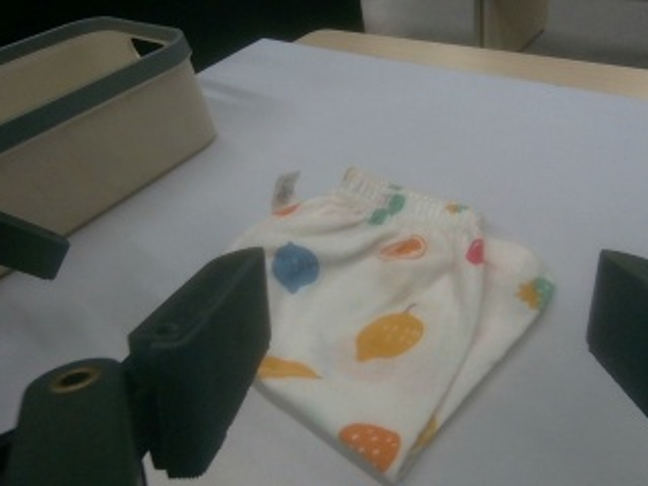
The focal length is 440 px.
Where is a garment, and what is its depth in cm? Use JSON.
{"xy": [395, 325], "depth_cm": 22.0}
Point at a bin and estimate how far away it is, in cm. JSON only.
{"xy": [71, 122], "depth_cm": 29.9}
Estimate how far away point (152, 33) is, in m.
0.385
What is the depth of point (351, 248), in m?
0.254
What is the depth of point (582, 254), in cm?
24.5
